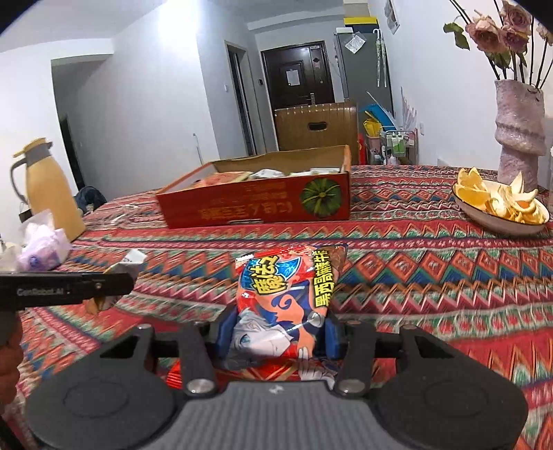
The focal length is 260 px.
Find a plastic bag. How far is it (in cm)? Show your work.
Position in the image: (285, 293)
Edge pixels: (236, 296), (329, 302)
Span in pixels = sqrt((329 - 236)^2 + (302 - 296)^2) = 93 px
Actual span ≈ 4.7 cm
Depth = focal length * actual span / span in pixels = 260 * 4.7 / 93 = 13.1 cm
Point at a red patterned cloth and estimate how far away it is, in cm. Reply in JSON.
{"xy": [423, 266], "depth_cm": 23.7}
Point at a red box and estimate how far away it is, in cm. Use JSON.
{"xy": [311, 197], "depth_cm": 34.5}
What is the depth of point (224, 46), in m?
2.600
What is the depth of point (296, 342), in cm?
11.1
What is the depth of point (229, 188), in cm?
36.4
